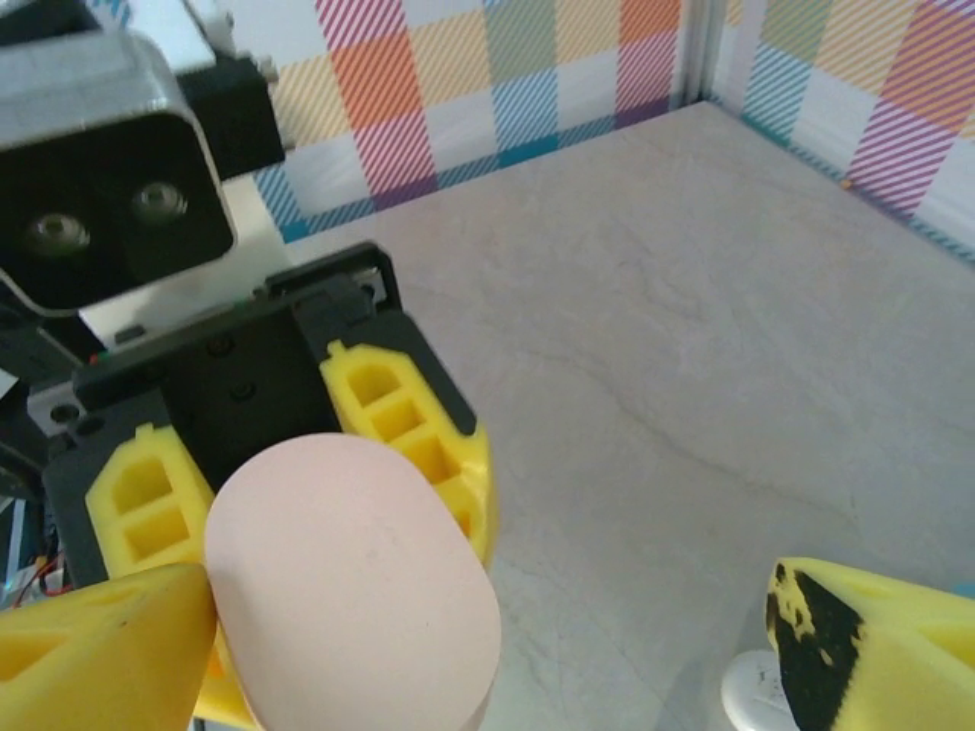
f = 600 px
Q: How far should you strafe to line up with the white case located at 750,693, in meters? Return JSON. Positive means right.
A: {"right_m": 0.147}
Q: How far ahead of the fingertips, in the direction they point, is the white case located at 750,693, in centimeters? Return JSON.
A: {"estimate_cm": 14.7}
